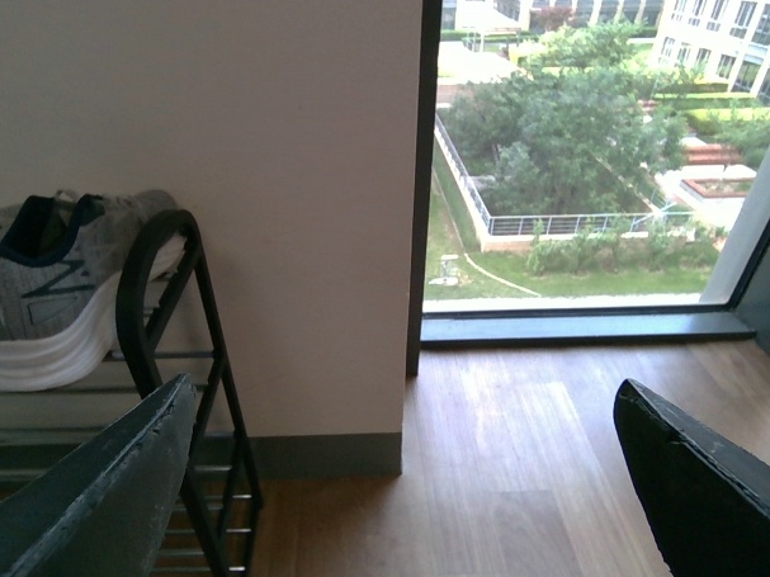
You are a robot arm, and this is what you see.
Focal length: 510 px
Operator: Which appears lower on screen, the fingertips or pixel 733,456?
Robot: Pixel 733,456.
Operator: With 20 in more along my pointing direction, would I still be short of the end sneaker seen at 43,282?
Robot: No.
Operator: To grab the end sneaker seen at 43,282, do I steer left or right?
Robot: Left.
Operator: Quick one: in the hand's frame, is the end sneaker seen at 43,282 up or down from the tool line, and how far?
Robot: Down 4.4 in.
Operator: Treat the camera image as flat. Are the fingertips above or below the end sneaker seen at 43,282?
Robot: Below.
